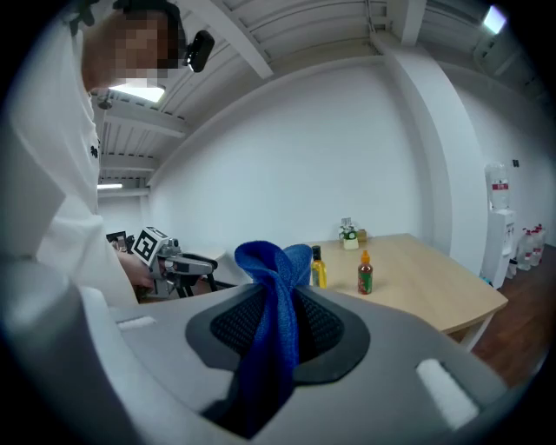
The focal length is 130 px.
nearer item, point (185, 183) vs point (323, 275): point (323, 275)
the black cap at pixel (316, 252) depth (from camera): 0.472m
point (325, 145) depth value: 1.110m
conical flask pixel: not visible
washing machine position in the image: not found
